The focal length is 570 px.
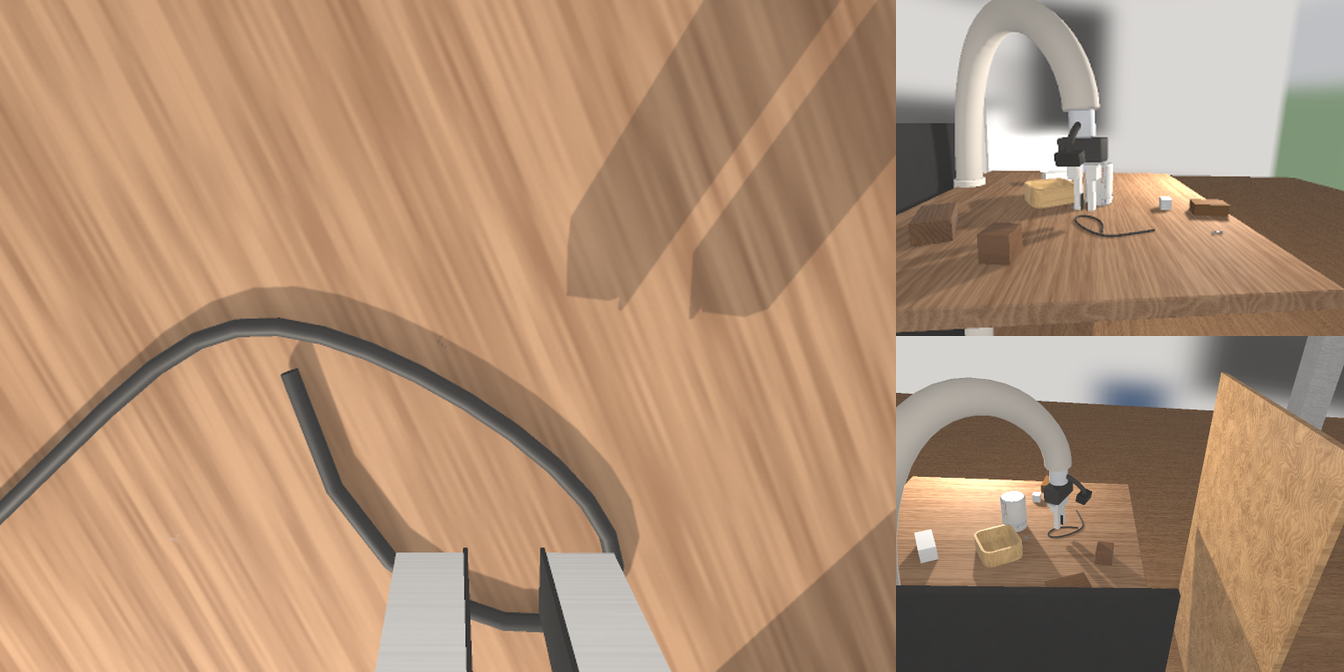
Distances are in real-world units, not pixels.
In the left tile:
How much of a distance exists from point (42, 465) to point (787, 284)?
19.0 centimetres

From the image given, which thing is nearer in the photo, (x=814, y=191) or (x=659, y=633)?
(x=814, y=191)

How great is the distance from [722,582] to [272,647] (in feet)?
0.405

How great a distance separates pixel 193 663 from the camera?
0.541 ft

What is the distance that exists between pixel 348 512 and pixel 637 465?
0.074 m

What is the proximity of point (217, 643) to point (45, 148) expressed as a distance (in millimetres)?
138

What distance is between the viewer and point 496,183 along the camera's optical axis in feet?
0.432

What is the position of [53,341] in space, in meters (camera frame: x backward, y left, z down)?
(-0.147, 0.101, 0.001)

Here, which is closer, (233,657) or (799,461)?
(799,461)

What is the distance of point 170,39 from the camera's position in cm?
13.0

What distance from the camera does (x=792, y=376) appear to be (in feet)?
0.448

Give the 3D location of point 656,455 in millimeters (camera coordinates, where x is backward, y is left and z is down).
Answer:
(-143, -52, 30)

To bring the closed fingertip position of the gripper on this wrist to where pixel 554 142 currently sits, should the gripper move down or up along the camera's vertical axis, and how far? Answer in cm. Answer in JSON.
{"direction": "up", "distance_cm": 9.4}

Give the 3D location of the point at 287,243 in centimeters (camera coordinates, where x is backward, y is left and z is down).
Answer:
(-13.8, 3.8, -2.2)

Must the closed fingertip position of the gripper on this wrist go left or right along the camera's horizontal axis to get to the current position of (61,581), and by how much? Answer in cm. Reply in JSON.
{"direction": "left", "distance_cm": 12.1}

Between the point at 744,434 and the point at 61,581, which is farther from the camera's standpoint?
the point at 61,581

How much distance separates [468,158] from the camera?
13.1 cm

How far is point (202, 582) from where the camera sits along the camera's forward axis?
0.522 feet

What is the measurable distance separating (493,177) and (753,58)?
2.37 inches

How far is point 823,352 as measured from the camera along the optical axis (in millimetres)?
135

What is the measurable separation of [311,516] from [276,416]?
1.15 inches

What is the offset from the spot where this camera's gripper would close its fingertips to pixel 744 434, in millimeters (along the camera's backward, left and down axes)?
(-21, -61, -27)

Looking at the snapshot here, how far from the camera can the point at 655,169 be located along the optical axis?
129 mm

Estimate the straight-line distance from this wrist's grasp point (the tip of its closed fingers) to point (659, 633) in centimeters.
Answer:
6.3

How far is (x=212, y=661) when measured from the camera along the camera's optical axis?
6.47 inches
